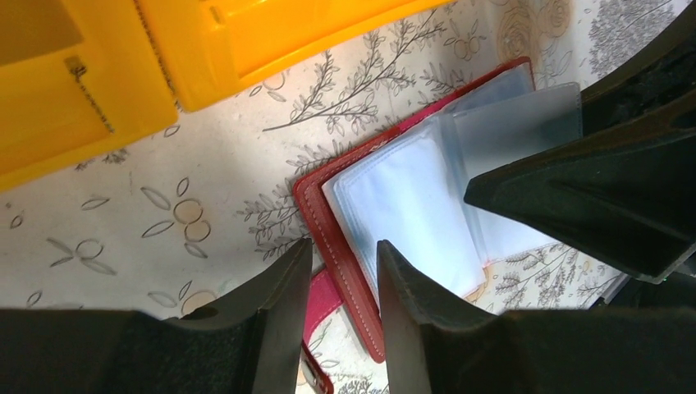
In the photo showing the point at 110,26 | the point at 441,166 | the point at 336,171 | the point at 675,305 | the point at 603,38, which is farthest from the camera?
the point at 675,305

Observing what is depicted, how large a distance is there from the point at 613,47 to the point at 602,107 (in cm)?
14.6

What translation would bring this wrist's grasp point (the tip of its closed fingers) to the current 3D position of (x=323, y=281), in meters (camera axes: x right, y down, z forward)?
(-0.009, 0.017, 0.008)

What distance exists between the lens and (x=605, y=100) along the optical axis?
0.153m

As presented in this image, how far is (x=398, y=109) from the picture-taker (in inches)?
6.50

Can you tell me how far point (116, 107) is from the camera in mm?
77

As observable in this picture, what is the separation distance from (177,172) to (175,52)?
2.18 inches

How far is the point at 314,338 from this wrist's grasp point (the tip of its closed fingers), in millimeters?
49

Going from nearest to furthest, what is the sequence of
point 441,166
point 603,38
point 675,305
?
point 441,166 < point 603,38 < point 675,305

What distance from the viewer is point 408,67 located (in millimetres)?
164

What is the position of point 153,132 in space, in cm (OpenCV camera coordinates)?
(-5.0, -1.7, 8.9)

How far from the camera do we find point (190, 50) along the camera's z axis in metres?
0.078

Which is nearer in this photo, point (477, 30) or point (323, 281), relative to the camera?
point (323, 281)

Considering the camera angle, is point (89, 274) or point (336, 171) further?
point (336, 171)

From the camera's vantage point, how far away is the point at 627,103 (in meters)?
0.151

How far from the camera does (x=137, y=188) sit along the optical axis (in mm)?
116

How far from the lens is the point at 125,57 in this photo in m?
0.069

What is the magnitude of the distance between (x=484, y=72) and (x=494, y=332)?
18.2 centimetres

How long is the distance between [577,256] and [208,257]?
0.908 ft

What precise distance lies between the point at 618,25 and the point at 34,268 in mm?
357

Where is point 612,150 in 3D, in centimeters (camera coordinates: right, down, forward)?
(9.3, -1.8, 12.4)

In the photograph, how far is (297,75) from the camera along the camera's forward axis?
138mm

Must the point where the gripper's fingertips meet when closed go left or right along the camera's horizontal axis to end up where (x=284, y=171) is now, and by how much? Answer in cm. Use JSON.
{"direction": "left", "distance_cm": 2.4}

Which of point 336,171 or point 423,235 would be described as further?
point 423,235

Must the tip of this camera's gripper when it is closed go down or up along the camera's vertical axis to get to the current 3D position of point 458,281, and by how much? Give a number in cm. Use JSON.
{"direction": "down", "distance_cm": 2.7}

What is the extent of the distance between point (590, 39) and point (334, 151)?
0.210m

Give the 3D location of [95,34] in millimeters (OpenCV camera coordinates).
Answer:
(-46, -30, 63)
